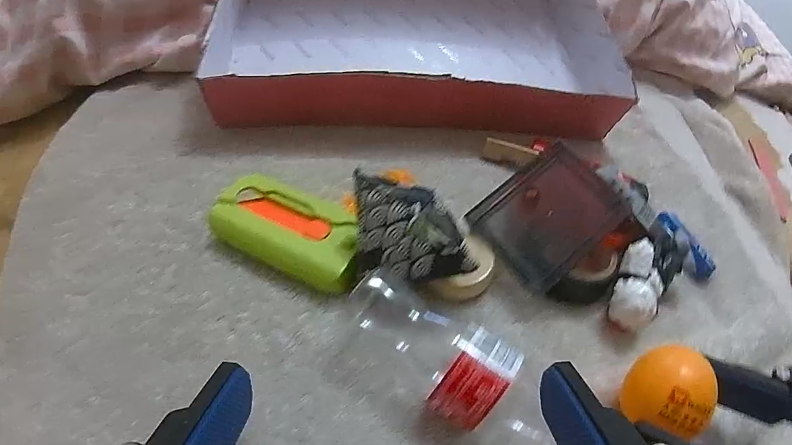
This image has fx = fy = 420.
**Taking the green case near (323, 263) as the fixed target, in which direction, right or left, must the ball travel within the frame?**
left

**Is the green case near (323, 263) thinner than 6 cm in width?**
yes

**To get the green case near (323, 263) onto the ball, is the required image direction down or up?**
down

